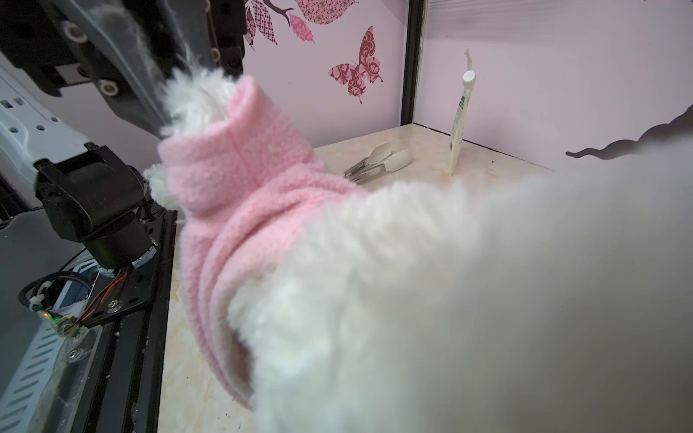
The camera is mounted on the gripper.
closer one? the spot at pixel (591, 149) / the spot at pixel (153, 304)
the spot at pixel (153, 304)

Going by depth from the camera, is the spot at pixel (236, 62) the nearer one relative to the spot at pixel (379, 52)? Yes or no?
yes

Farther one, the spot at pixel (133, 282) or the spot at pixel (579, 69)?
the spot at pixel (579, 69)

